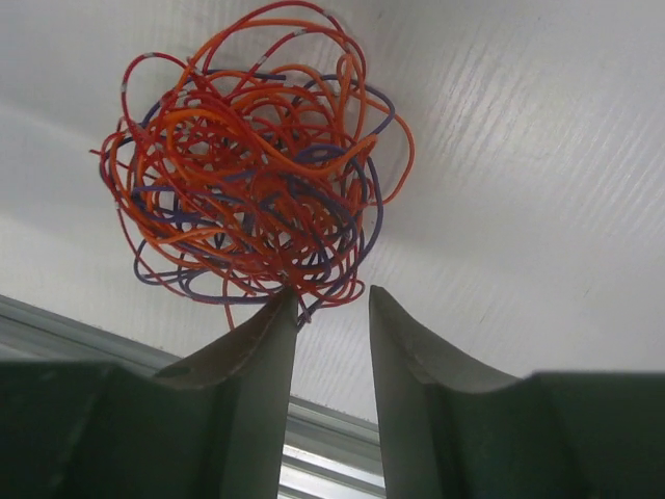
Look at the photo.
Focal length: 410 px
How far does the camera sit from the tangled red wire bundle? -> 146 millimeters.
